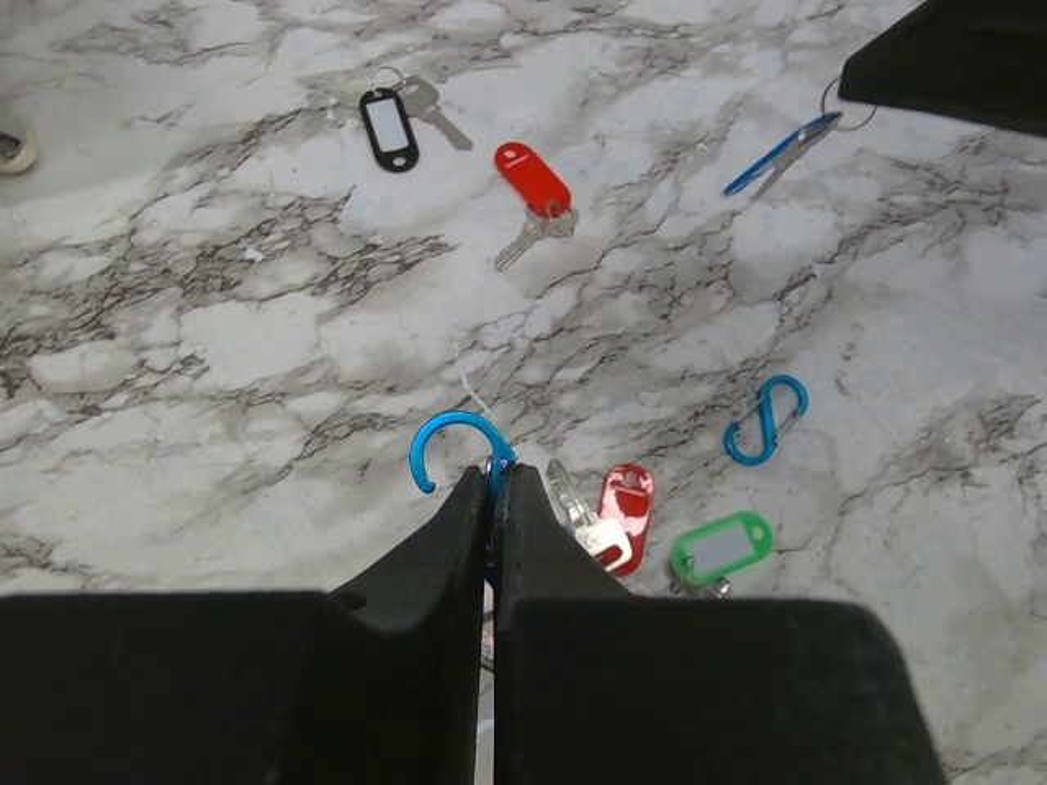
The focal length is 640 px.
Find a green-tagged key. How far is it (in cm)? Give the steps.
Pixel: (736, 540)
Endpoints: (709, 524), (731, 571)
Size in pixels = √((731 - 709)² + (571 - 524)²) = 52 px
Physical size ≈ 2.2 cm
Distance = focal length × physical size / size in pixels = 640 × 2.2 / 52 = 27.1 cm
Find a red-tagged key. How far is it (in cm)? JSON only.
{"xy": [517, 162], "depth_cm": 32.5}
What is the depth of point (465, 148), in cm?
32.5
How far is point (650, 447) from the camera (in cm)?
28.8
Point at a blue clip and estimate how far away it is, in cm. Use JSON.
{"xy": [764, 408], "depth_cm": 29.9}
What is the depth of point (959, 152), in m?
0.376
